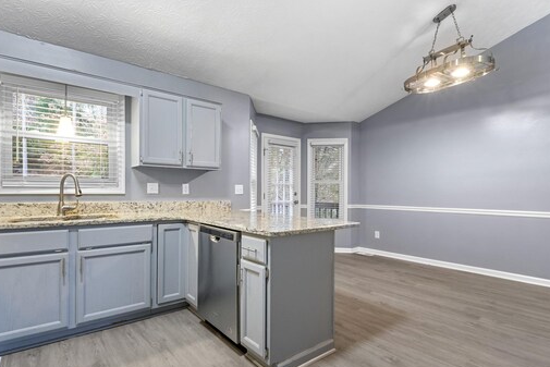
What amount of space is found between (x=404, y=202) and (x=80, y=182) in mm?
4672

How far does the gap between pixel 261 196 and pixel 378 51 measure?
266 centimetres

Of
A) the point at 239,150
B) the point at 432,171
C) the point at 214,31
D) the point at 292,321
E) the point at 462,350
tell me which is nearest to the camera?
the point at 292,321

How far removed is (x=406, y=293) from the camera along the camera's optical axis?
3.30 metres

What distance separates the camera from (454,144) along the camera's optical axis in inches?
178

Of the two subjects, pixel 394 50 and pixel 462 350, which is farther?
pixel 394 50

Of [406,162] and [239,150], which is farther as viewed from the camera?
[406,162]

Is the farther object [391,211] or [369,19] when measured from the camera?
[391,211]

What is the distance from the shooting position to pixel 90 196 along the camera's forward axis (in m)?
2.58

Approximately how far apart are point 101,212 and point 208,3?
209 centimetres

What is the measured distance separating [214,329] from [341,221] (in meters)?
1.35

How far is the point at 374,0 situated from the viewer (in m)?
2.88

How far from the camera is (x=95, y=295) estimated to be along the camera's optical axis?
2.05 m

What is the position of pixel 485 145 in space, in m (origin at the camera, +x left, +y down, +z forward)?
(-2.85, -0.51, 4.25)

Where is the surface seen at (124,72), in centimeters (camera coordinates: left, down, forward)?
(152, -111, 279)

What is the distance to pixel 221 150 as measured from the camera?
11.5 ft

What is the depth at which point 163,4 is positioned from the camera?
7.49ft

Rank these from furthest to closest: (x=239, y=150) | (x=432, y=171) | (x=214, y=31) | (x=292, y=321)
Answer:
(x=432, y=171) > (x=239, y=150) > (x=214, y=31) > (x=292, y=321)

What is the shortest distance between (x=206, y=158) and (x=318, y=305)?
1.90 m

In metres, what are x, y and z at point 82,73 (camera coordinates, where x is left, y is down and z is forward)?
(1.74, -0.99, 2.46)

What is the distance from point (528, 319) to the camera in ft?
8.95

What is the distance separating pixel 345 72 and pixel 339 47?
60 cm

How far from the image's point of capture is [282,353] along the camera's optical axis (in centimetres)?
172
